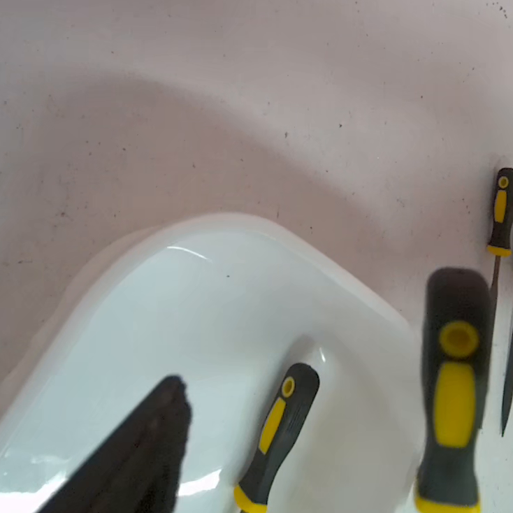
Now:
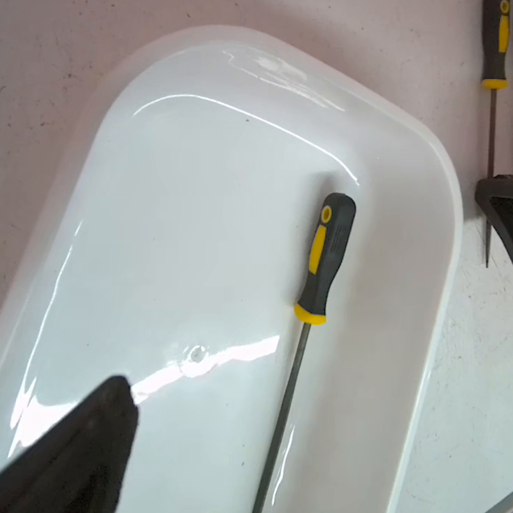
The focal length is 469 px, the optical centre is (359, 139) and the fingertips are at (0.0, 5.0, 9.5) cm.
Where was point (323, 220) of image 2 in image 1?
[283, 393]
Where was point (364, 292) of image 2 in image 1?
[313, 479]
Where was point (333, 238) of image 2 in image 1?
[290, 416]
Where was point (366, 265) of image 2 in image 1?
[319, 447]
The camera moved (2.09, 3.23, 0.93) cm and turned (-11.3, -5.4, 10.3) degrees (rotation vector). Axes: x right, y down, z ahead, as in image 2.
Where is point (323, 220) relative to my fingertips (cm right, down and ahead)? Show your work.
Same point in image 1: (283, 393)
Lens distortion: small, but non-square pixels can throw off triangulation
Depth ≈ 23.7 cm
Right of the camera ≈ -1.8 cm
Down from the camera ≈ 3.8 cm
From the fingertips = (right, down, depth) - fingertips = (-1.8, 3.8, 23.7) - (0.0, 5.0, 9.5) = (-1.8, -1.2, 14.2) cm
Is that point where the fingertips would close? no
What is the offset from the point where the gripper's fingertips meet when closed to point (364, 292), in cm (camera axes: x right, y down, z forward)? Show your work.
Same point in image 1: (313, 479)
Lens distortion: small, but non-square pixels can throw off triangulation
Depth ≈ 25.6 cm
Right of the camera ≈ 0.3 cm
Down from the camera ≈ 7.8 cm
From the fingertips = (right, down, depth) - fingertips = (0.3, 7.8, 25.6) - (0.0, 5.0, 9.5) = (0.3, 2.8, 16.1) cm
Is that point where the fingertips would close? no
